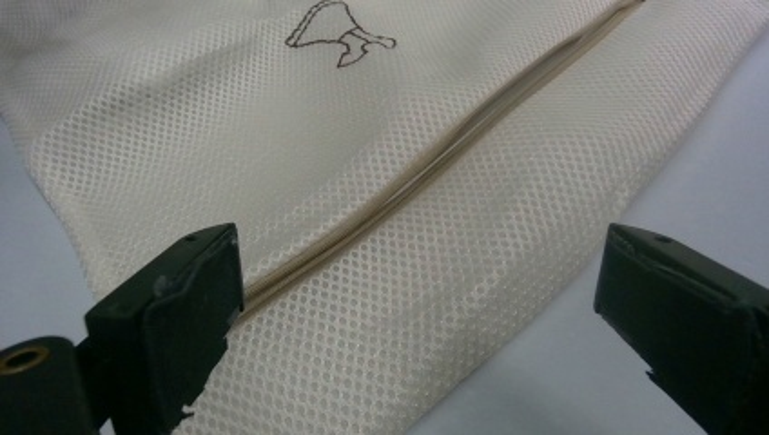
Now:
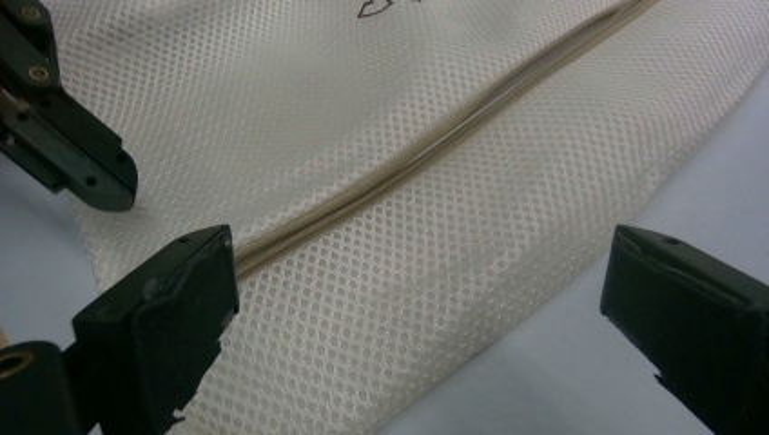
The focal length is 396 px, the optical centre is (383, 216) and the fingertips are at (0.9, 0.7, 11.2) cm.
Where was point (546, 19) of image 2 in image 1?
[511, 52]
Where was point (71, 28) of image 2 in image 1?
[78, 104]
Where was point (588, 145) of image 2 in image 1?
[557, 169]
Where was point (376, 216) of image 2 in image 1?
[361, 254]
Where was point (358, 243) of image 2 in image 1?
[346, 281]
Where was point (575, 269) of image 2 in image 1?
[555, 288]
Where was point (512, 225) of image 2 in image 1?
[489, 252]
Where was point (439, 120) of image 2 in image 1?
[416, 157]
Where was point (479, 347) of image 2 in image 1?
[466, 372]
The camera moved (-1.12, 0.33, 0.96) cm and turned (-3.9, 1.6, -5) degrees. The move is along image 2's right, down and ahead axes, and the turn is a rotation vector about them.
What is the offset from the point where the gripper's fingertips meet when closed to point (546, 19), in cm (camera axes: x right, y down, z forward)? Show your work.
Match in image 1: (511, 52)
Lens distortion: small
With the camera's turn undone = (511, 52) rotated by (3.9, -1.6, 5) degrees = (518, 33)
Parallax in x = 518 - 546 = -28 px
Pixels from centre = 518 - 383 = 135 px
Depth = (focal length * move right - pixels from centre * move ahead) / parallax = (396 * (-1.12) - 135 * 0.96) / (-28) = (-443.52 - 129.6) / (-28) = -573.12 / (-28) = 20.5 cm
Right of the camera ~ 8.5 cm
Down from the camera ~ -10.4 cm
From the fingertips = (right, down, depth) - fingertips = (8.5, -10.4, 20.5) - (0.9, 0.7, 11.2) = (7.6, -11.1, 9.3) cm
Between the fingers? no
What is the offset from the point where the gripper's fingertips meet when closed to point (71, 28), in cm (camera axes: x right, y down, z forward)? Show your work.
Match in image 1: (78, 104)
Lens distortion: small, but there's too little parallax to triangulate reliably
Depth ~ 19.2 cm
Right of the camera ~ -15.3 cm
Down from the camera ~ -9.3 cm
From the fingertips = (right, down, depth) - fingertips = (-15.3, -9.3, 19.2) - (0.9, 0.7, 11.2) = (-16.2, -10.0, 8.0) cm
Between the fingers? no
